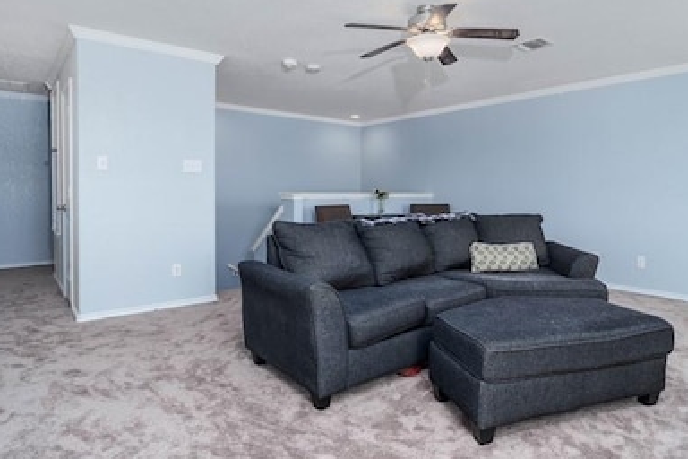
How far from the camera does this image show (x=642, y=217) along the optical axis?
4.32 m

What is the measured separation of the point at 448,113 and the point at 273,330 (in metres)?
4.84

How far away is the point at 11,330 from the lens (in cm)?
373

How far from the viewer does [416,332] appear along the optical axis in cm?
263

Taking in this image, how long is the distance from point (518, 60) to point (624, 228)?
219 cm

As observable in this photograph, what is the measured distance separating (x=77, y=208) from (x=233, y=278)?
3.22 meters

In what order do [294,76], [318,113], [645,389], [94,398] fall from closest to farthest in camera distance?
[645,389] < [94,398] < [294,76] < [318,113]

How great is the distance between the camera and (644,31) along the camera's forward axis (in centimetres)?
307

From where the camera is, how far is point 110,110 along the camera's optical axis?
3.83 metres

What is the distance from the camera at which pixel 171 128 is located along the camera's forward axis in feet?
13.5

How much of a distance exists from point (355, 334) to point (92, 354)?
1.88 meters

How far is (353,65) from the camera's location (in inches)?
173

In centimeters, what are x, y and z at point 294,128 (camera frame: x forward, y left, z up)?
(764, 80, 179)

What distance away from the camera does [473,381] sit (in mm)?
1958

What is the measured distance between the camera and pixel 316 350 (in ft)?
7.46

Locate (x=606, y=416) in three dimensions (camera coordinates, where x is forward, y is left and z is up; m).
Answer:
(2.11, -1.29, -0.90)

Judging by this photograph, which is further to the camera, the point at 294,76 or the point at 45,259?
the point at 45,259

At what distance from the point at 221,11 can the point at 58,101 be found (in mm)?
2707

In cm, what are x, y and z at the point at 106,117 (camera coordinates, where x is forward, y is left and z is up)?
(382, 191, 95)

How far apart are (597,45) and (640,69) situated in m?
1.02

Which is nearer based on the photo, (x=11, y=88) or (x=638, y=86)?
(x=638, y=86)

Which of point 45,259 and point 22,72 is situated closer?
point 22,72

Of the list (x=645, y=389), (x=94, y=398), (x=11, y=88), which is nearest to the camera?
(x=645, y=389)
